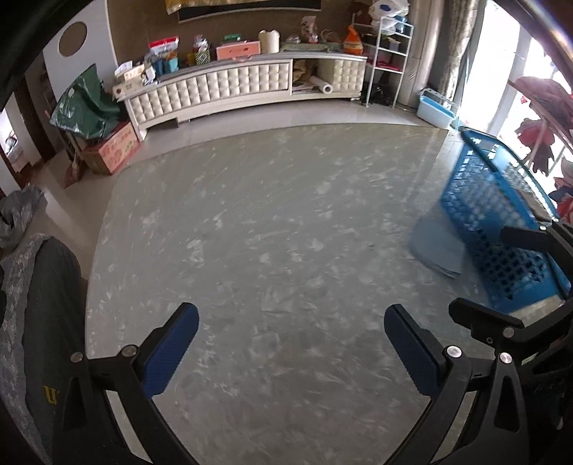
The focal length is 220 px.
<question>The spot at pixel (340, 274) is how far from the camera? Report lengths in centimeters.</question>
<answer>About 22.5cm</answer>
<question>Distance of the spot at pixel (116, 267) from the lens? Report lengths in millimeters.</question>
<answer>About 221mm</answer>
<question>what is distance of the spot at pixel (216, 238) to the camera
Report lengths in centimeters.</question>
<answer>About 24.8cm</answer>
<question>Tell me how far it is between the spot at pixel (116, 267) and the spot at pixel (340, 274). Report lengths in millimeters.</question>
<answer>About 280mm</answer>
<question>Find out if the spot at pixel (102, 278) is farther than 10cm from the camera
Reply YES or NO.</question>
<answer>YES</answer>
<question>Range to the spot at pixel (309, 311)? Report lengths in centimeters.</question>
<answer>About 20.4cm</answer>
